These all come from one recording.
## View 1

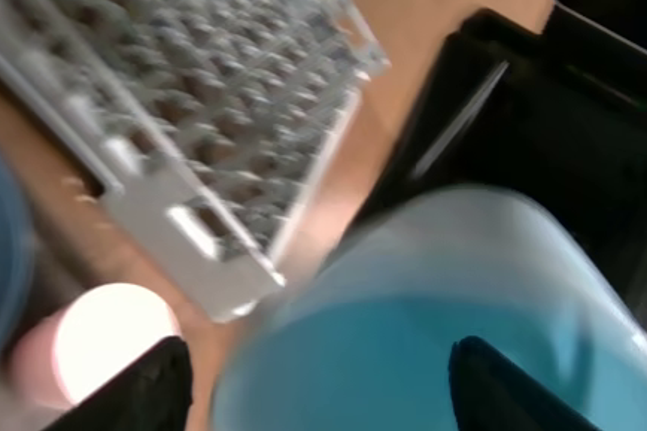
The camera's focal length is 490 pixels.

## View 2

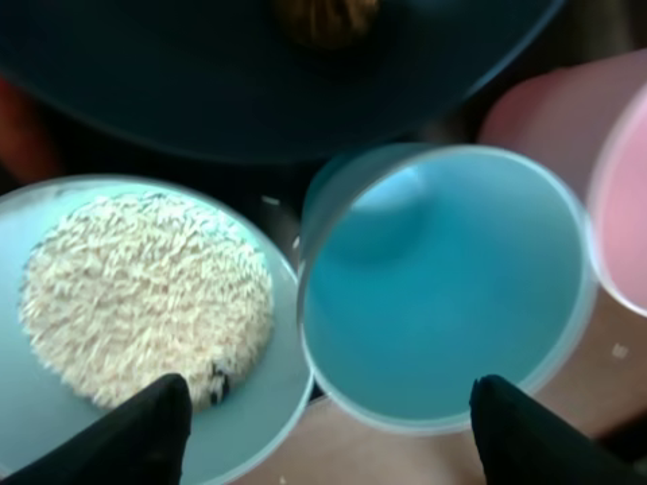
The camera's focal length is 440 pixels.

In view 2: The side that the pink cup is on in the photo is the right.
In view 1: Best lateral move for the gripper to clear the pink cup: right.
